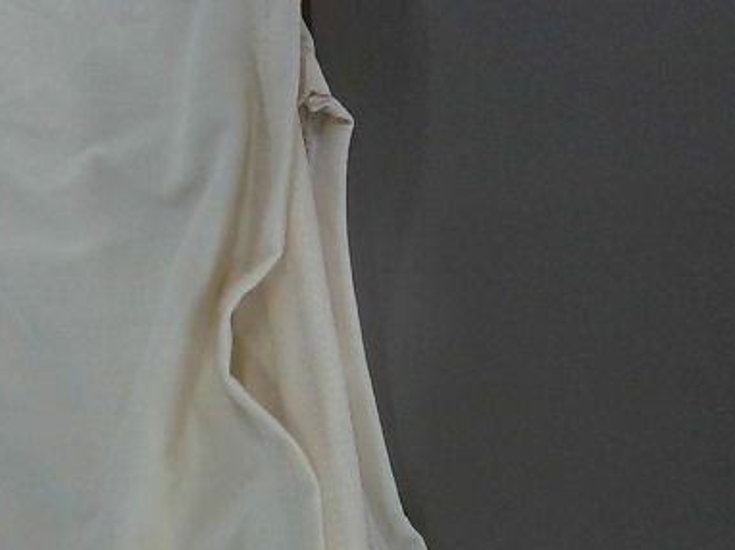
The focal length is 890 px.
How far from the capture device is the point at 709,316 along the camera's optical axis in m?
0.260

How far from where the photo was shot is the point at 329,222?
11.20 inches

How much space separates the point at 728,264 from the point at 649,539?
86mm

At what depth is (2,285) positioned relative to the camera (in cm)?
30.9

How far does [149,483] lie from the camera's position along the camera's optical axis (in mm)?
299

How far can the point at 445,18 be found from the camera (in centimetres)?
27.1

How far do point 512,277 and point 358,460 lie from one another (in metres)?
0.078

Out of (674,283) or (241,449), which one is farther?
(241,449)

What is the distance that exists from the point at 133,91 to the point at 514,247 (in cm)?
13.4

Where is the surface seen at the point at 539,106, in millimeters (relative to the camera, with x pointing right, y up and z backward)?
(51, 50, -266)

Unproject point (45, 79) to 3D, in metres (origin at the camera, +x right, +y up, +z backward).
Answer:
(-0.110, 0.067, -0.302)

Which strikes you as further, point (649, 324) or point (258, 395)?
point (258, 395)

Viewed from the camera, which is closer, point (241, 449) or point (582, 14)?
point (582, 14)

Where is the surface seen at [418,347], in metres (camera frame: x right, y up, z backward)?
(0.016, -0.023, -0.283)

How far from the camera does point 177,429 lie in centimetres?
29.3

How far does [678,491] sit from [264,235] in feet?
0.485

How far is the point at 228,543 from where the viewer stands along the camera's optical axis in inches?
11.58

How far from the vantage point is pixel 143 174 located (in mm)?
293

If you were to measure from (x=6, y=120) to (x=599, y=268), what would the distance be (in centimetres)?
20.5

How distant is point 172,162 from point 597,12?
14.0cm

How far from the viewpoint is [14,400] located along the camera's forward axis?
312 millimetres
